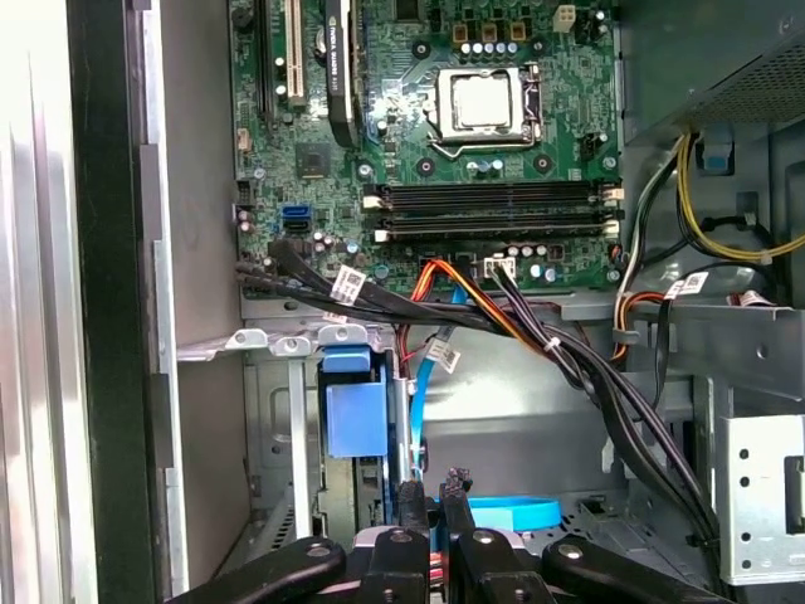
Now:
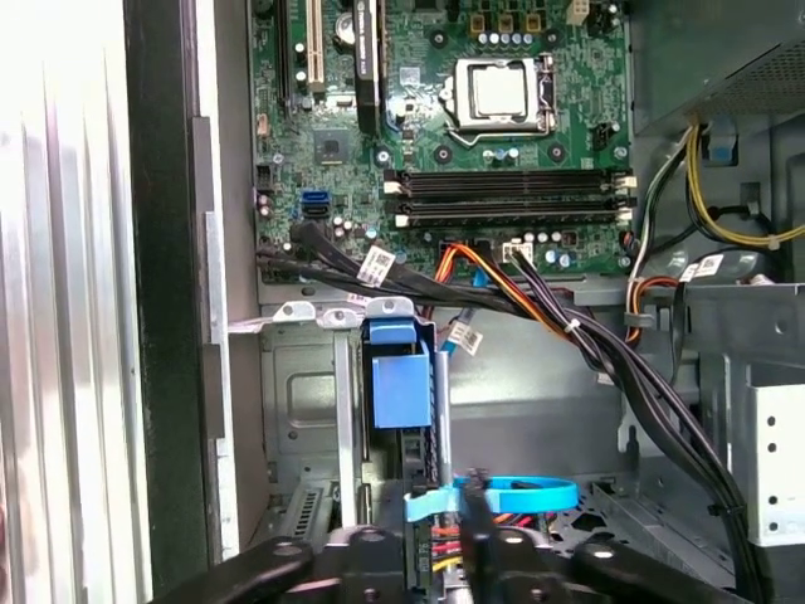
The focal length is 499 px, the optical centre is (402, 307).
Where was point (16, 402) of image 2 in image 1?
[6, 414]
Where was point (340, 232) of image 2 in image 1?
[320, 247]
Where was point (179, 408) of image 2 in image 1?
[125, 438]
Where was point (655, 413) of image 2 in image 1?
[631, 437]
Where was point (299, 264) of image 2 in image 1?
[274, 282]
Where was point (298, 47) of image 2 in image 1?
[278, 61]
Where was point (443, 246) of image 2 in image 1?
[423, 261]
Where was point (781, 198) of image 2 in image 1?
[780, 208]
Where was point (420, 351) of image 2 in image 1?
[378, 378]
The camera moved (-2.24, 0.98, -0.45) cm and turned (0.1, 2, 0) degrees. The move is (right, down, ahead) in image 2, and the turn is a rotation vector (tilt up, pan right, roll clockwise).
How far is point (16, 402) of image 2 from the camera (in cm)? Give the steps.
Same point in image 1: (6, 414)
Lens distortion: small
Corrected for the turn = (6, 414) rotated by (-0.1, -2, 0) degrees = (-23, 418)
Disparity in x = -23 − 16 = -39 px
Pixels from centre = -23 − 402 = -425 px
Depth = (focal length × move right − pixels from centre × move ahead) ÷ disparity = (499 × (-2.24) − (-425) × (-0.45)) ÷ (-39) = (-1117.76 − 191.25) ÷ (-39) = -1309.01 ÷ (-39) = 33.6 cm
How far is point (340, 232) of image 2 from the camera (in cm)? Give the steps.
Same point in image 1: (320, 247)
Lens distortion: small
Corrected for the turn = (320, 247) rotated by (-0.1, -2, 0) degrees = (302, 248)
Disparity in x = 302 − 340 = -38 px
Pixels from centre = 302 − 402 = -100 px
Depth = (focal length × move right − pixels from centre × move ahead) ÷ disparity = (499 × (-2.24) − (-100) × (-0.45)) ÷ (-38) = (-1117.76 − 45) ÷ (-38) = -1162.76 ÷ (-38) = 30.6 cm
